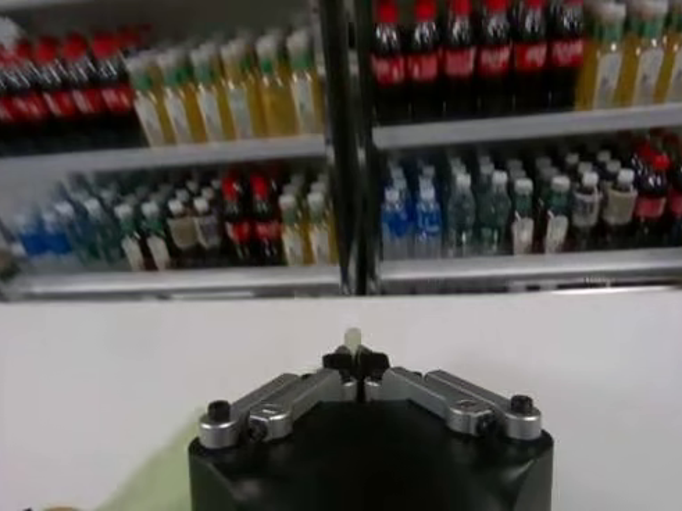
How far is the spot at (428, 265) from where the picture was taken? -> 110.3 centimeters.
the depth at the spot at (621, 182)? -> 100.9 centimeters.
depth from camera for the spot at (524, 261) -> 107.4 centimeters.
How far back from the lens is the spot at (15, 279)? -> 127.6 centimeters.
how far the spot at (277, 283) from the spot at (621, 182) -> 82.6 centimeters.
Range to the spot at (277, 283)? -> 115.1 centimeters.
